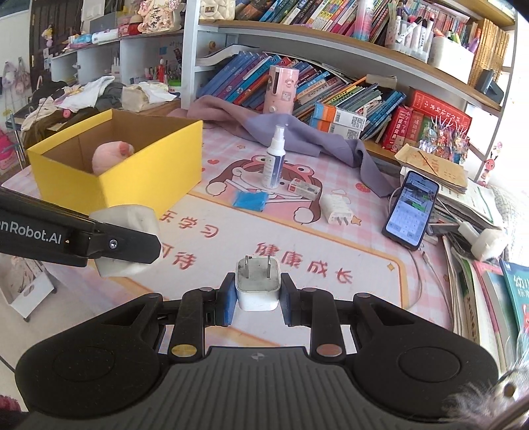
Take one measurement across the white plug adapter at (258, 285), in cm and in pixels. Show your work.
Physical size ~ 3.1 cm
Edge pixels: (258, 256), (258, 311)
Size in pixels = 311 - 256 = 55 px
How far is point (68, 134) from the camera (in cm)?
33.7
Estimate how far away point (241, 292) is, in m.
0.123
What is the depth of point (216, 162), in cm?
51.0
